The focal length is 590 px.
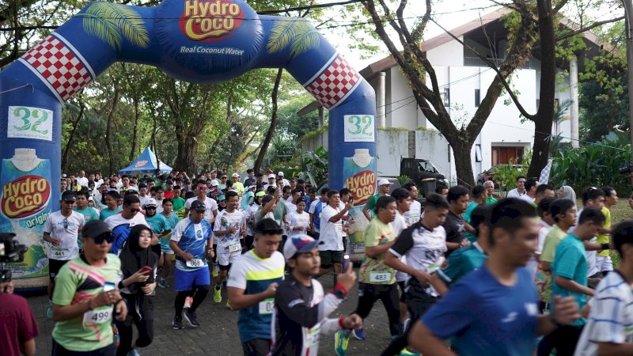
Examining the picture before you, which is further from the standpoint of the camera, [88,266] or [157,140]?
[157,140]

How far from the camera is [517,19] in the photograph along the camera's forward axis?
15391mm

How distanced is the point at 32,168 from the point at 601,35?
17578mm

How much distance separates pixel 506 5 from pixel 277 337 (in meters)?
12.0

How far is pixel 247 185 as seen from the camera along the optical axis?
56.5 feet

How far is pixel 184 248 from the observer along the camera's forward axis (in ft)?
27.1

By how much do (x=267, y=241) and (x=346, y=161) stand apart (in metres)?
8.14

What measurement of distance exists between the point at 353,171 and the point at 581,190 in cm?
1084

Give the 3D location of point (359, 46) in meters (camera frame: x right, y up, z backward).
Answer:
(1.57, 4.80, -21.34)

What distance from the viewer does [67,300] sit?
4.14 meters

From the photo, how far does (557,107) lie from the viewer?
97.6 ft

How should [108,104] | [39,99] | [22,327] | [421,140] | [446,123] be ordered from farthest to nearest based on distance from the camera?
[108,104]
[421,140]
[446,123]
[39,99]
[22,327]

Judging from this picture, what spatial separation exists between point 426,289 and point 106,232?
3.09 metres

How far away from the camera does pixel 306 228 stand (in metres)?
11.3

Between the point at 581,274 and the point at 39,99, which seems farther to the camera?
the point at 39,99

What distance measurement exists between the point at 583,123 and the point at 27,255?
1272 inches

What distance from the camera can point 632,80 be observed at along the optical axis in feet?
36.5

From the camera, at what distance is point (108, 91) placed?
36.9 meters

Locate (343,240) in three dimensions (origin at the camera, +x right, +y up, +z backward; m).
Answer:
(0.48, -1.14, -10.66)

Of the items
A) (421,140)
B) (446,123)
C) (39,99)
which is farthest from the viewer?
(421,140)

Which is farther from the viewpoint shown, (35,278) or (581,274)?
(35,278)

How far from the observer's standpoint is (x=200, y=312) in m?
9.21

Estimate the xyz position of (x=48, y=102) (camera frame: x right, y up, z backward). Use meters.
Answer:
(-4.83, 1.36, -10.56)
